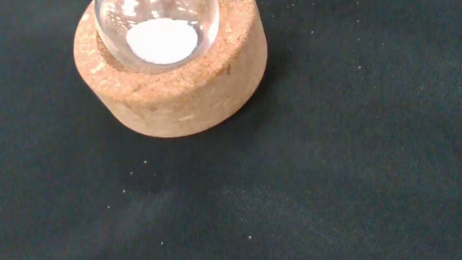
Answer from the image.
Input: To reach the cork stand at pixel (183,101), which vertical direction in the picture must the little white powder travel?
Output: down
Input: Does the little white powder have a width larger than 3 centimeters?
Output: No.
